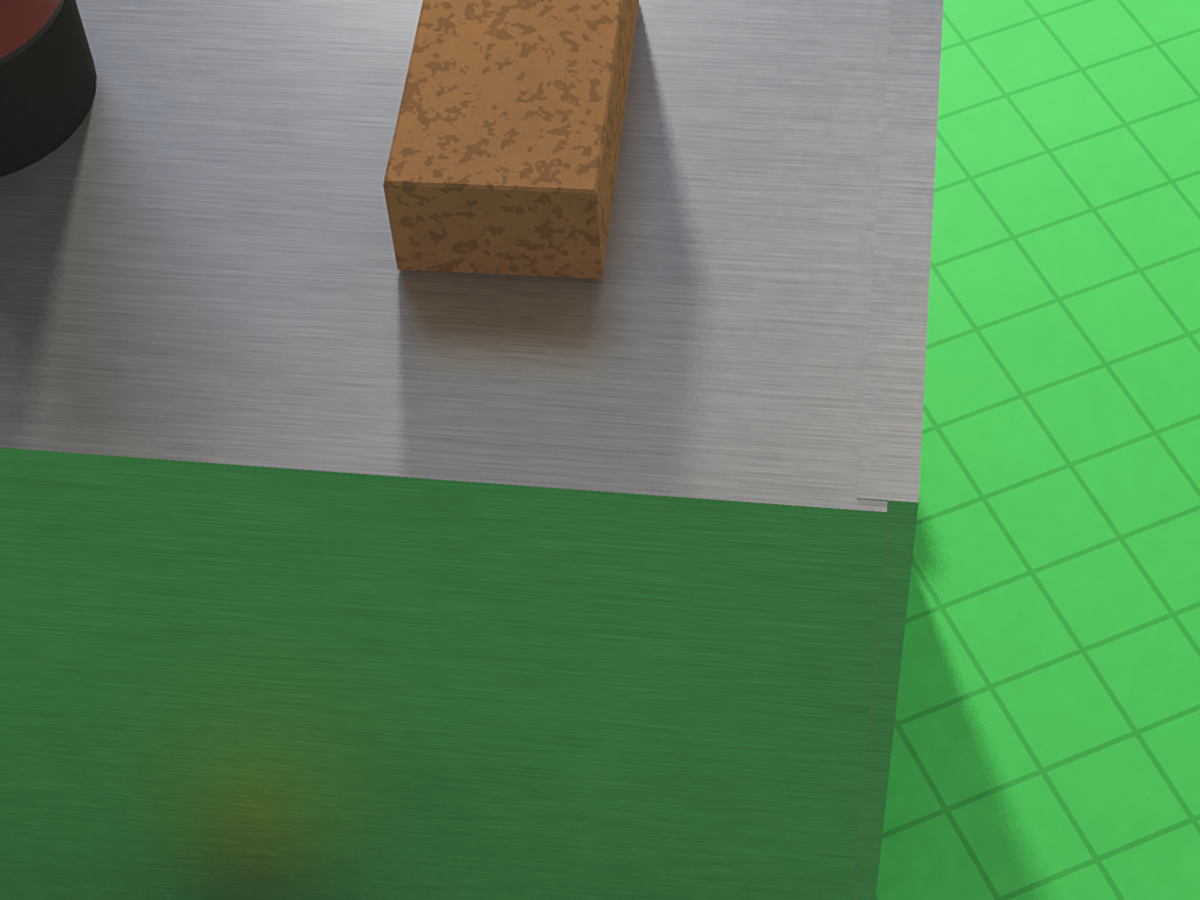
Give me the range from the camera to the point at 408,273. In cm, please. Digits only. 66.3
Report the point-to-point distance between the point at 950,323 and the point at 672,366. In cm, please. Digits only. 47.4
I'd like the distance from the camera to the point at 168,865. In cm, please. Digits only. 82.5
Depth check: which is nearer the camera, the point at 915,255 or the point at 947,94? point at 915,255
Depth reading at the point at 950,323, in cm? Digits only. 108.8
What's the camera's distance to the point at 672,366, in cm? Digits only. 63.7
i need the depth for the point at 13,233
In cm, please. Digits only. 67.9
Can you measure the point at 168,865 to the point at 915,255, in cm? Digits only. 35.8
